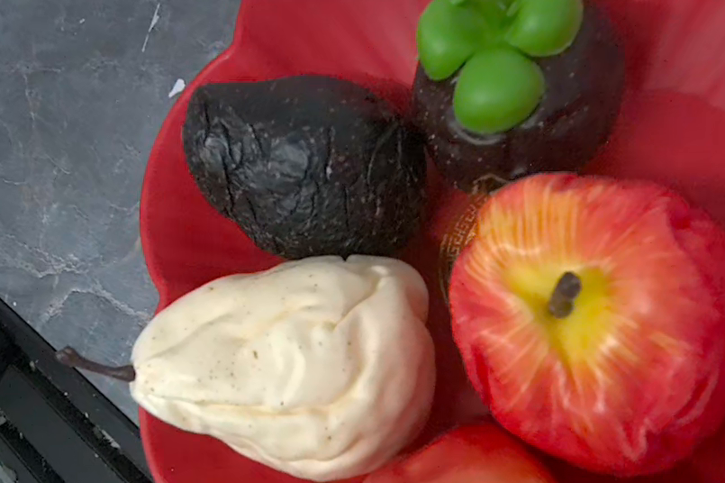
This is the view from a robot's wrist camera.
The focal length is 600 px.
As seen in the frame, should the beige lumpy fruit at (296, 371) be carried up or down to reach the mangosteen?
up
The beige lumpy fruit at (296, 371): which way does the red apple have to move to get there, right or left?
left
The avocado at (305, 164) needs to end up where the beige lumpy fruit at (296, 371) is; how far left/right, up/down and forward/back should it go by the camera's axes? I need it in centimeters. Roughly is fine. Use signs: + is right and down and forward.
(0, 5, -2)
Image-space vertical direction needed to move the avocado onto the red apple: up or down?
down
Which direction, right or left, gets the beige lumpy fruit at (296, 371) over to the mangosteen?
right
